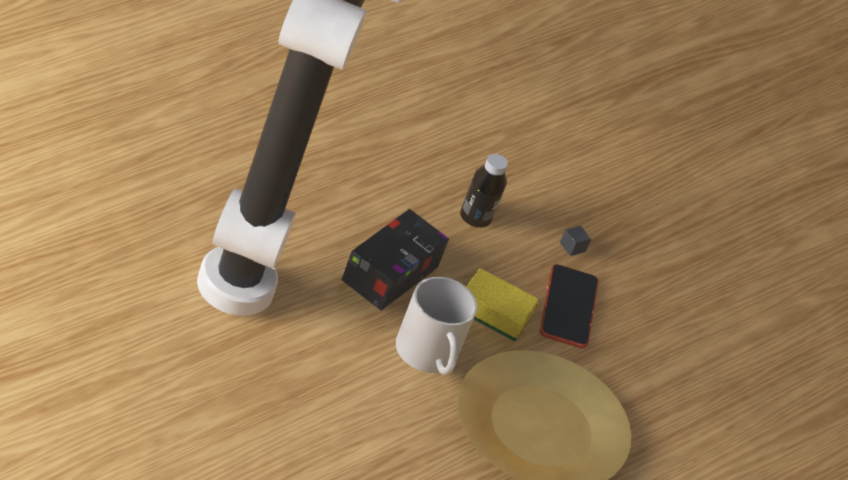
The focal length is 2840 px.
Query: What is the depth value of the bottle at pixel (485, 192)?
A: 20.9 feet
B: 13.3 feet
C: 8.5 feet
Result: B
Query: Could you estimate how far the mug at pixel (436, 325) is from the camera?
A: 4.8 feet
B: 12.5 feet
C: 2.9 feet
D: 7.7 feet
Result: B
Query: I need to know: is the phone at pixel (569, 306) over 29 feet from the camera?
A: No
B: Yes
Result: A
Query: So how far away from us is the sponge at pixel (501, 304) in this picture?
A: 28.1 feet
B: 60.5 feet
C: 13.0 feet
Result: C
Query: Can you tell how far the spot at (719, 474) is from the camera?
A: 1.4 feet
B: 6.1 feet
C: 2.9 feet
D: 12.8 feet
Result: D
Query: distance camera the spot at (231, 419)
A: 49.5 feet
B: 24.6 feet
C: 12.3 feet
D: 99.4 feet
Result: C
